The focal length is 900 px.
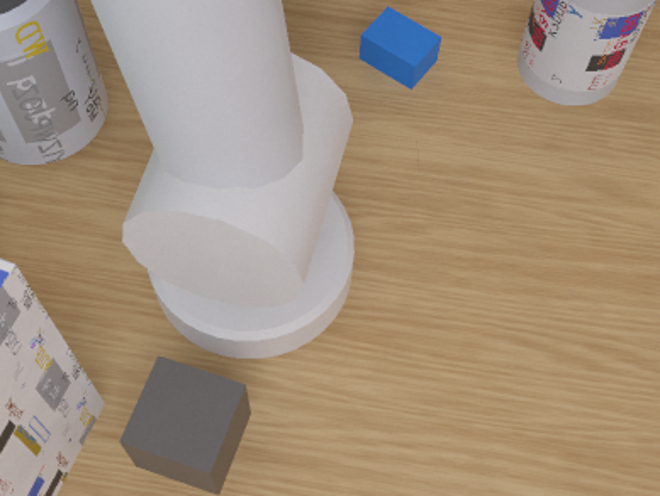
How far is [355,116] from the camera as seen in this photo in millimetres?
599

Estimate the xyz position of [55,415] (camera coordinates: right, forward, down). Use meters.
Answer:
(-0.135, 0.440, 0.082)

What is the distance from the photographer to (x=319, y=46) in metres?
0.63

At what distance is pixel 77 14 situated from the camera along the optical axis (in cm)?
51.6

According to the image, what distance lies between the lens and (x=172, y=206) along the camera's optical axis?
399 millimetres

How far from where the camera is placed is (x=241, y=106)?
1.178 ft

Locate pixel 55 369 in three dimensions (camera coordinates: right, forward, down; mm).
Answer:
(-129, 421, 57)

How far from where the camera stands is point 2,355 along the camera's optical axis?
367mm

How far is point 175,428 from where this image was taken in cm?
44.8

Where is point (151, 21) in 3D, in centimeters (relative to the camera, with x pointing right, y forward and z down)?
(-6.1, 31.3, -7.7)

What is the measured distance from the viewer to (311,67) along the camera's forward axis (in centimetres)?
44.2

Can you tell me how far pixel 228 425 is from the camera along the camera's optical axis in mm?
449
